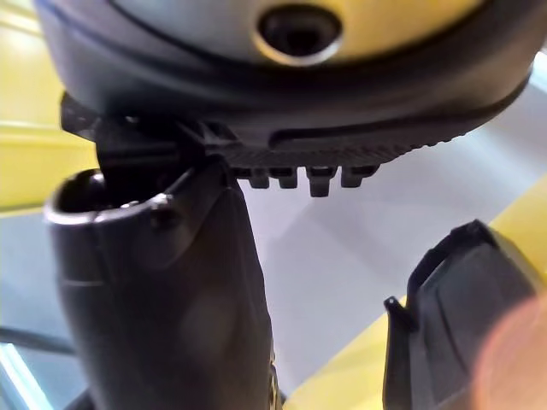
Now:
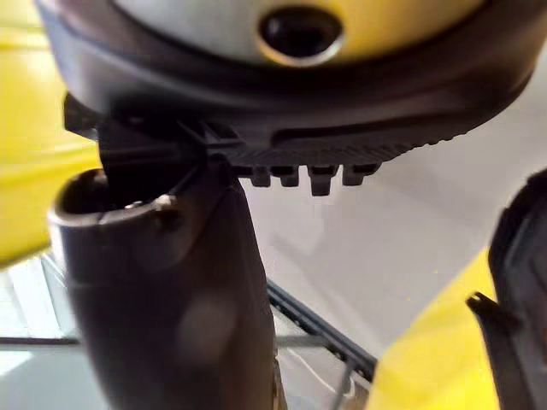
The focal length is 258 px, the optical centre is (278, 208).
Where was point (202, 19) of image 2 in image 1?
moved
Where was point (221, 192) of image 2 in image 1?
on the gripper
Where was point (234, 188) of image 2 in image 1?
on the gripper
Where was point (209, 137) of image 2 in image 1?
on the gripper
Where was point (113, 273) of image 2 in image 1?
on the gripper
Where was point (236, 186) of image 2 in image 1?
on the gripper
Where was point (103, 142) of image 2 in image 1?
on the gripper
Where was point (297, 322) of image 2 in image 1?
hidden
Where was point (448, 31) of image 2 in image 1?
on the gripper
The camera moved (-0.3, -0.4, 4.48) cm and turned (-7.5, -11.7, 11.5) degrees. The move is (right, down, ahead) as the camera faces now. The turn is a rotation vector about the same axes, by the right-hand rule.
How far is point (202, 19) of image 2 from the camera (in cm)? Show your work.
Match in image 1: it moved, so can't triangulate
Depth ~ 4.2 cm
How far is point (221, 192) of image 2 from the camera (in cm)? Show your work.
Match in image 1: it moves with the camera, so can't triangulate
Depth ~ 6.0 cm
